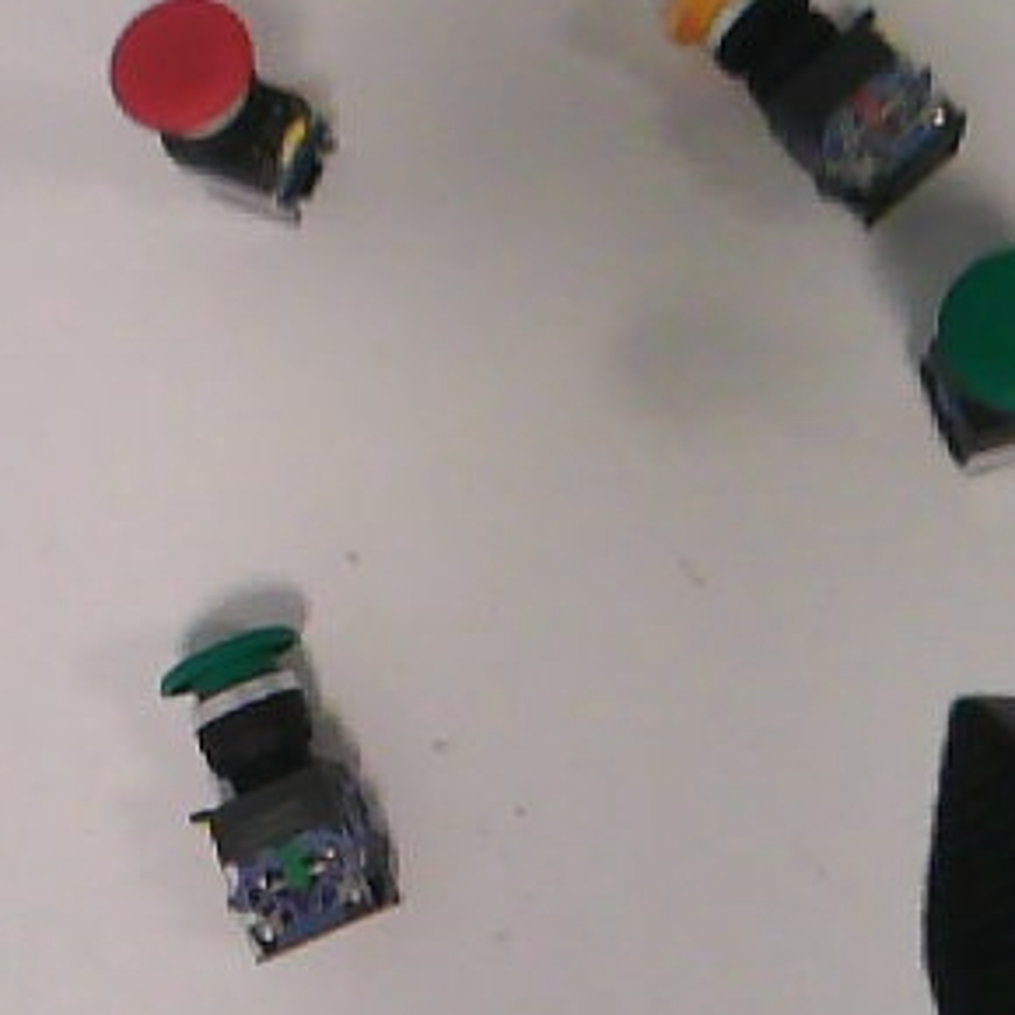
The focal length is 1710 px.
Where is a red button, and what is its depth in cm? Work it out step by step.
Pixel: (180, 71)
Endpoints: (113, 66), (253, 66)
Apparent size = 253 - 113 = 140 px
Real size ≈ 3.7 cm
Depth = focal length × real size / apparent size = 1710 × 3.7 / 140 = 45.2 cm
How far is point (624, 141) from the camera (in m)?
0.48
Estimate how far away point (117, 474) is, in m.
0.49
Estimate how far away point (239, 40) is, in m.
0.43
